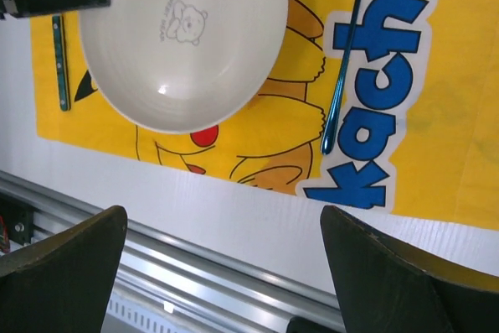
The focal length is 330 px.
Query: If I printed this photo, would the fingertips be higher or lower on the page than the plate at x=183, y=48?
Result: lower
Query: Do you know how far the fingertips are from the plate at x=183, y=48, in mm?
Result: 213
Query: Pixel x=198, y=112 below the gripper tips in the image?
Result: no
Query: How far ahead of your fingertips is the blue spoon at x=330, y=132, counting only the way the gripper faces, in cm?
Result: 12.8
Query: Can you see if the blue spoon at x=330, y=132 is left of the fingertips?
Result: no
